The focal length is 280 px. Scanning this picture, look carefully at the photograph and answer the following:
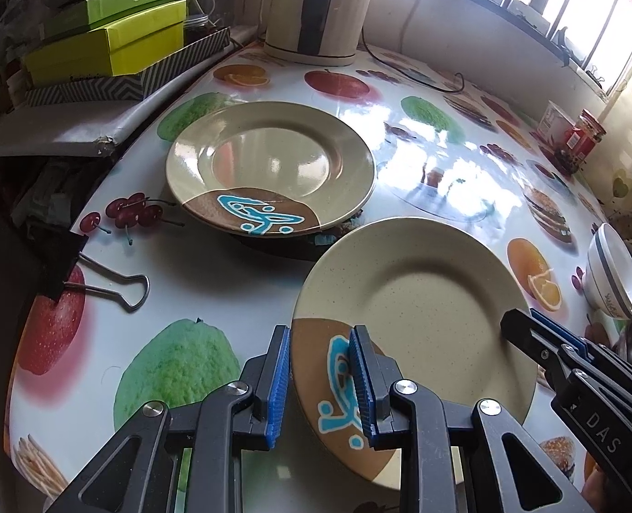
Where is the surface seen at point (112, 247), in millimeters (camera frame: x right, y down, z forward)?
(-131, -7, 147)

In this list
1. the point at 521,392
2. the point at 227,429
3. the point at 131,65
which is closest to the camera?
the point at 227,429

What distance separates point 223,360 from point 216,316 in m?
0.024

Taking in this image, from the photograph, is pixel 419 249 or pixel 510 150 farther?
pixel 510 150

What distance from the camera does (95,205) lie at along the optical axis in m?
0.159

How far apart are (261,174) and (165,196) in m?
0.070

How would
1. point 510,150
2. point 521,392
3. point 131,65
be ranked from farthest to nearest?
point 510,150 → point 131,65 → point 521,392

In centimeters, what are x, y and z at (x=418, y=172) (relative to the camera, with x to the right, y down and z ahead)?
(9.1, -7.5, 23.1)

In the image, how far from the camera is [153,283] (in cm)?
14.1

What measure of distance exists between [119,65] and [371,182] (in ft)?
1.059

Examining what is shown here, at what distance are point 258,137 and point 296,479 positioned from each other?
228 mm

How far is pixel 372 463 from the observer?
9.0 cm

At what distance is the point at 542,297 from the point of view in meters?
0.184

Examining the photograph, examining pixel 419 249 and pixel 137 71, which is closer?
pixel 419 249

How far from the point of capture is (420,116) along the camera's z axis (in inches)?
11.61

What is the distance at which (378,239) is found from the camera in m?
0.147

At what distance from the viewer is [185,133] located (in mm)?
183

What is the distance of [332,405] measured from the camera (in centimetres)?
10.3

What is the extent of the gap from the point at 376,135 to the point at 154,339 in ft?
0.813

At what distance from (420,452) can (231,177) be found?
0.594 feet

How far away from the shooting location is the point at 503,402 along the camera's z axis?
116mm

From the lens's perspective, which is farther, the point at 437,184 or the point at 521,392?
the point at 437,184

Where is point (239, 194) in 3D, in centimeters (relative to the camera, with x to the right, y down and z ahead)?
(-4.8, -3.9, 17.0)
